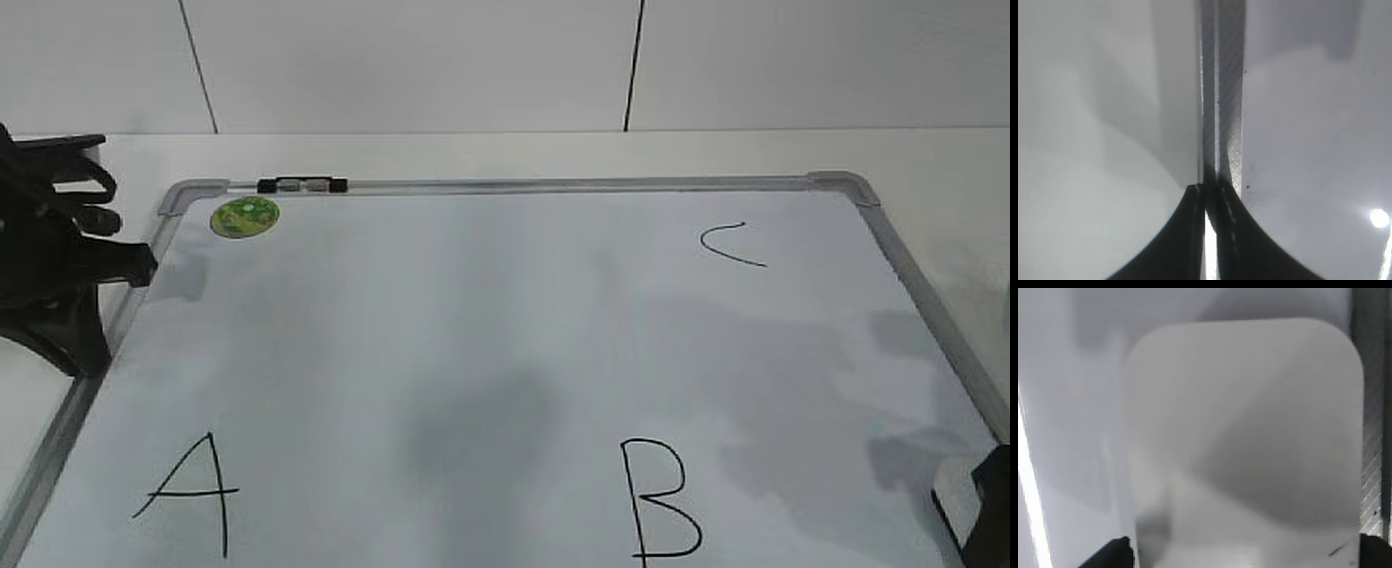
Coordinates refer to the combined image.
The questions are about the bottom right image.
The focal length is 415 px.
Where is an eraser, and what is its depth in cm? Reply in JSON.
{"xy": [1243, 457], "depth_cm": 10.4}
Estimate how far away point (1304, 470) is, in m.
0.103
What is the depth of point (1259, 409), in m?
0.102
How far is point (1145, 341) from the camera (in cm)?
10.2
